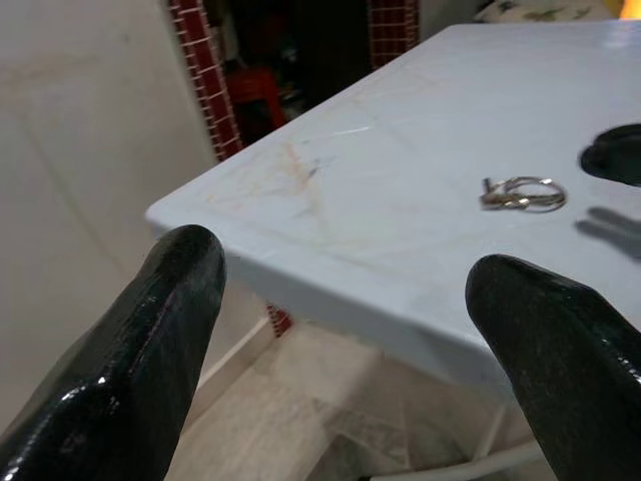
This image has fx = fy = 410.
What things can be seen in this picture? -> In view are a white table with a small shiny metal ring-shaped object on it, dark glossy gripper fingers, a pale wall, a tiled floor, dark red tiles and a red object in the background.
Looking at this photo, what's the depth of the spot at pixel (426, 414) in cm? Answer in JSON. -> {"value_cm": 89.7}
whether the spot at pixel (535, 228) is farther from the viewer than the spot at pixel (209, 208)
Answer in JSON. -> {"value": false}
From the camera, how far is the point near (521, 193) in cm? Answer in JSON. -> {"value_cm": 30.0}
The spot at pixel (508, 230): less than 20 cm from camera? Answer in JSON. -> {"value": false}
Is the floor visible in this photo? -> Yes, part of a tiled floor can be seen in the photo.
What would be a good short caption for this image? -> Gripper approaching a small metal ring on a white table
